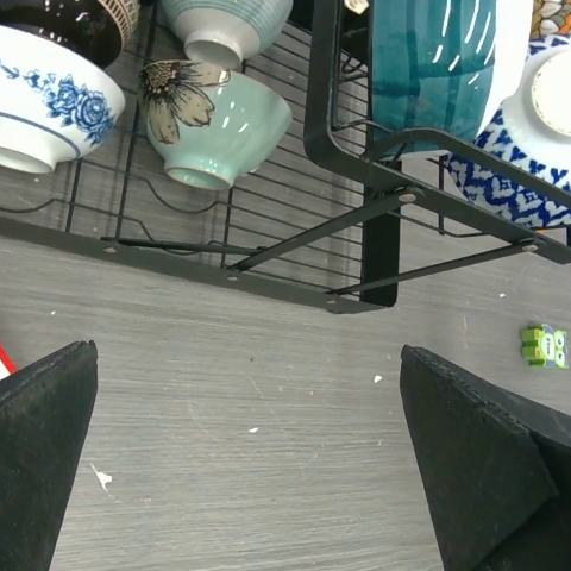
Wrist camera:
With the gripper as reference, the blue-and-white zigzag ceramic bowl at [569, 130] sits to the right.
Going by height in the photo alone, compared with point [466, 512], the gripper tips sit higher.
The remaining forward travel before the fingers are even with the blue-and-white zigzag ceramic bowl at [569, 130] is 146 mm.
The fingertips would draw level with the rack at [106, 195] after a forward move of 238 mm.
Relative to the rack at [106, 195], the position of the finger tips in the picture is lower.
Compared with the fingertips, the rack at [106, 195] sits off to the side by 116 mm left.
